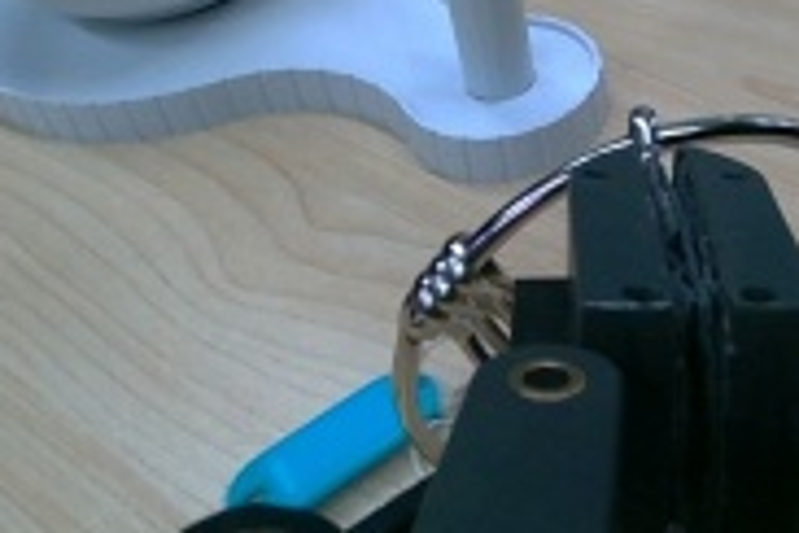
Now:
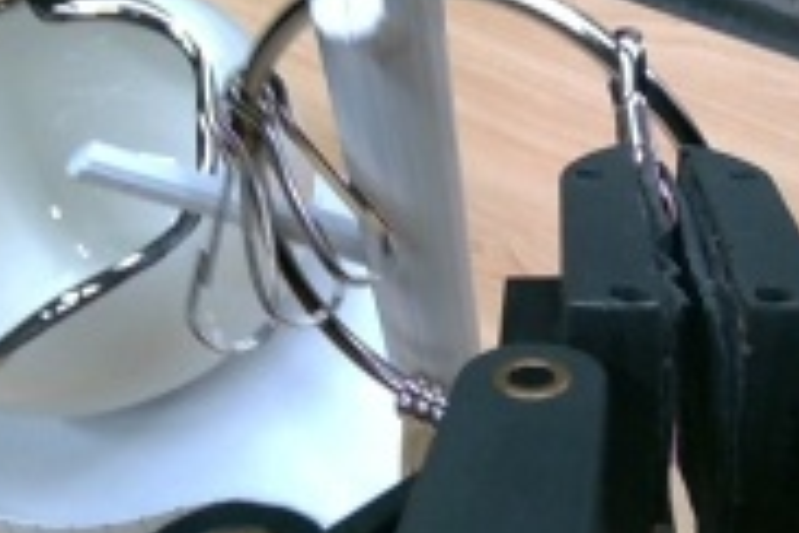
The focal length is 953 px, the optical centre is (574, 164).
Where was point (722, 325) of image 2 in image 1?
on the gripper
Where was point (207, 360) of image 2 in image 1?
out of view
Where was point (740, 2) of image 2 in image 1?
out of view
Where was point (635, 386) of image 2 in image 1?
on the gripper
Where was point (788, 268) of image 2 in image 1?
on the gripper
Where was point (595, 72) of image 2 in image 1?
out of view
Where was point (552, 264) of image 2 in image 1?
out of view
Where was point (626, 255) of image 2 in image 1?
on the gripper
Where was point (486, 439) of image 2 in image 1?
on the gripper
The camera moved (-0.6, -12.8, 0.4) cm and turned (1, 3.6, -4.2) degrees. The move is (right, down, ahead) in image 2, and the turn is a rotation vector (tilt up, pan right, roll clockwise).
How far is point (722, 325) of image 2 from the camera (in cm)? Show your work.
Match in image 1: it moves with the camera, so can't triangulate
Estimated depth ≈ 8.2 cm
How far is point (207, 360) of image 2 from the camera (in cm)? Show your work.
Match in image 1: out of view, so can't triangulate
Estimated depth ≈ 28.2 cm
